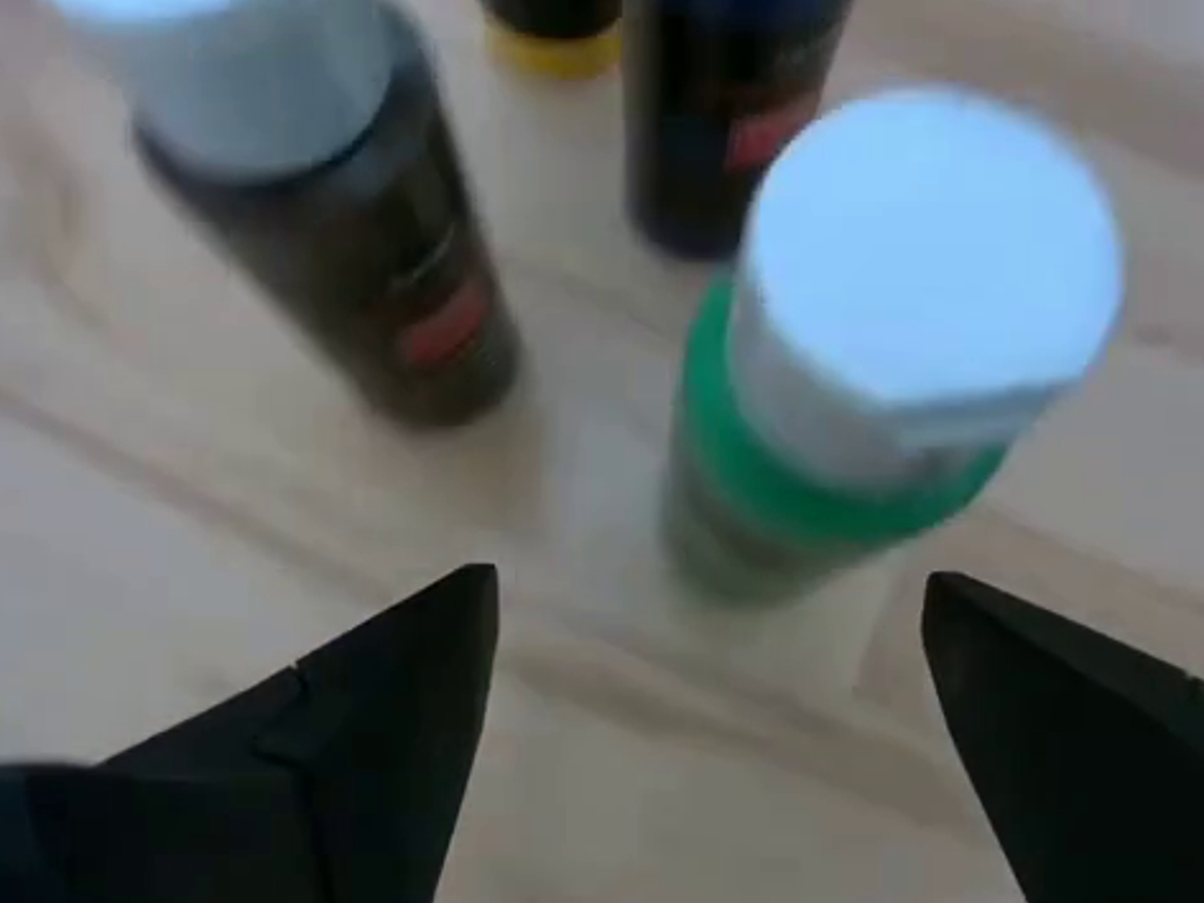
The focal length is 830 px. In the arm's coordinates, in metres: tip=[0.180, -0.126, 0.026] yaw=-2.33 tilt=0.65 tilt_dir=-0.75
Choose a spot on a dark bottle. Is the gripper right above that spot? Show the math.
Dark bottle: pixel (284, 88)
Spot straight below the gripper: (700, 629)
Offset right in the image ≈ -0.041 m
Offset up in the image ≈ 0.039 m
Image right, in the arm's axes = (cos(yaw), sin(yaw)) = (cos(-2.33), sin(-2.33)) = (-0.688, -0.725)
Image up, in the arm's axes = (-sin(yaw), cos(yaw)) = (0.725, -0.688)
Move = offset right × image right + offset up × image up = -0.041 × (-0.688, -0.725) + 0.039 × (0.725, -0.688) = (0.056, 0.003) m
New position = tip + move = (0.180, -0.126) + (0.056, 0.003) = (0.236, -0.123) m
Distance to move = √(0.056² + 0.003²) = 0.056 m
Lined up (within 0.02 m)? 0.056 ≥ 0.02, so no
